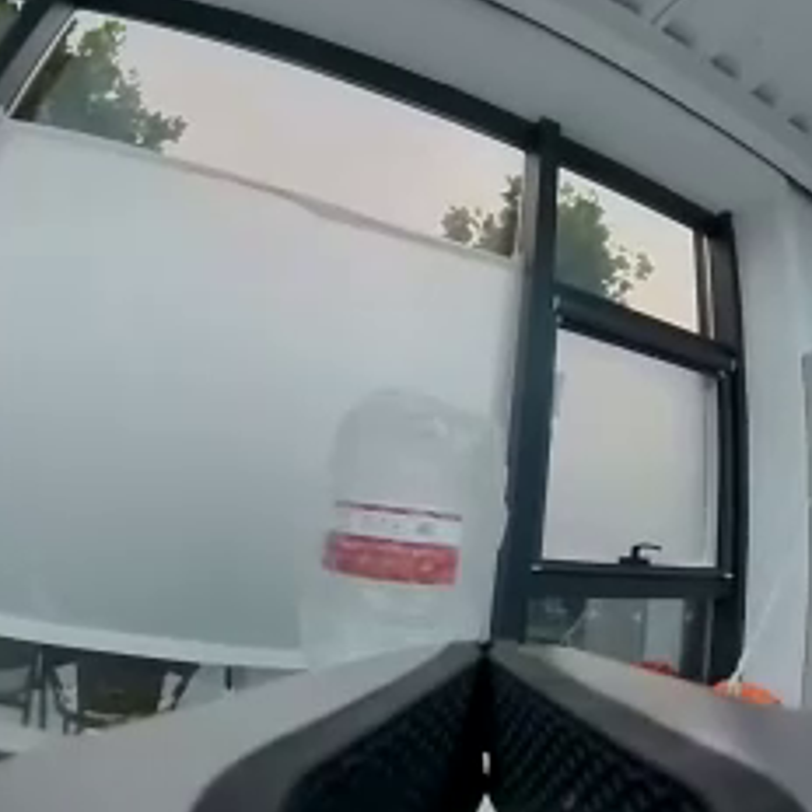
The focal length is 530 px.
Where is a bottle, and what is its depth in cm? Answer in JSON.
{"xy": [404, 554], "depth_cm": 68.2}
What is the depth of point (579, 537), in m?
1.522
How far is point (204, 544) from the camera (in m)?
1.134
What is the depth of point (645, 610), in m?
1.651
